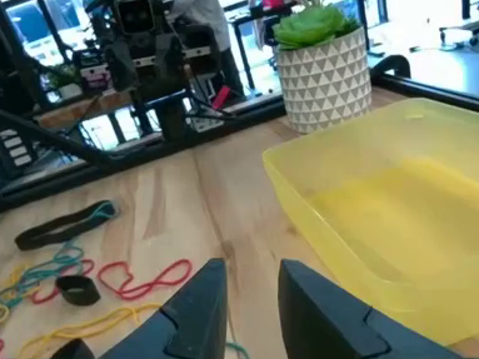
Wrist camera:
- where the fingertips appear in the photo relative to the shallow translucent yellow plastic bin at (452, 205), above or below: below
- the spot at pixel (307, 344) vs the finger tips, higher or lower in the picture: lower
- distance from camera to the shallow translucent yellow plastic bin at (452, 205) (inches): 14.3
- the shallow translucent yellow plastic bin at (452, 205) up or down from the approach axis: down
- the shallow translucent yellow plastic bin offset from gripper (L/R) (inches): right: 7.8
